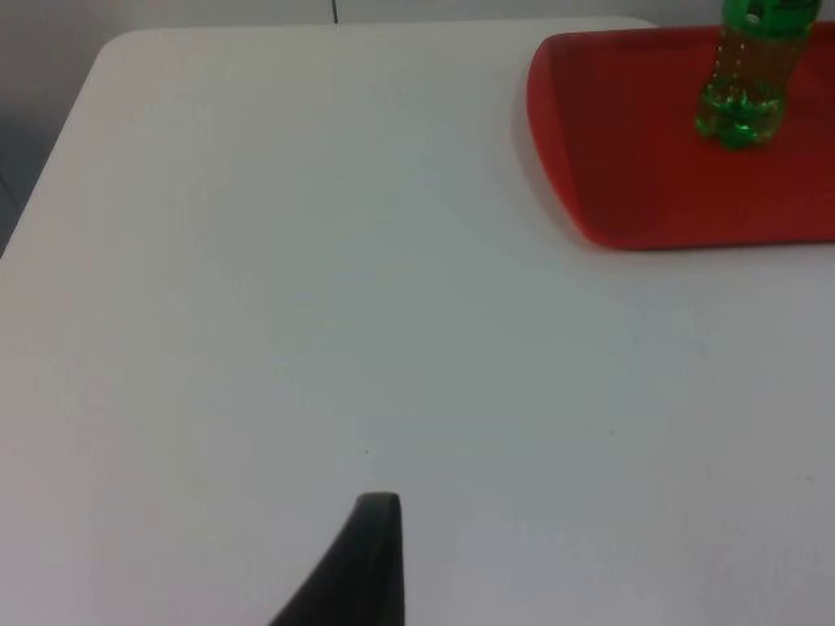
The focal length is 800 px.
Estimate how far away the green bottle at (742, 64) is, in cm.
54.4
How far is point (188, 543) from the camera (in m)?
0.410
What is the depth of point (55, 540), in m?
0.412
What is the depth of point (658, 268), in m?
0.526
